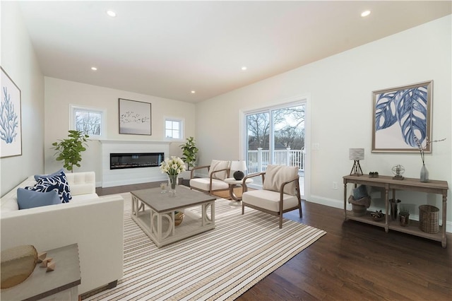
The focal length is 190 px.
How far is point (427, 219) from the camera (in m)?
2.26
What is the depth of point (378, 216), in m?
2.69
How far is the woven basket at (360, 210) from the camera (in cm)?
283.6
